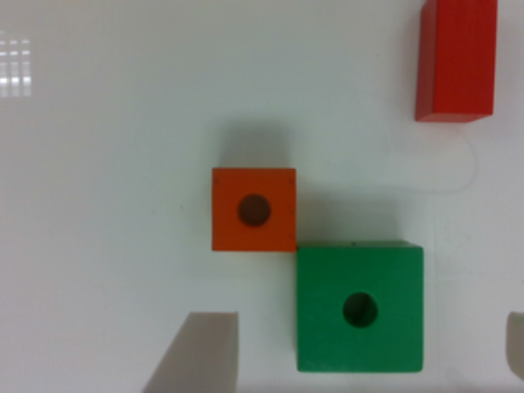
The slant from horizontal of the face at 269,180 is 2 degrees.
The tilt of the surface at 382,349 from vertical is 90 degrees.
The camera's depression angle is 90 degrees.
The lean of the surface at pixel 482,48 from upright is 87 degrees.
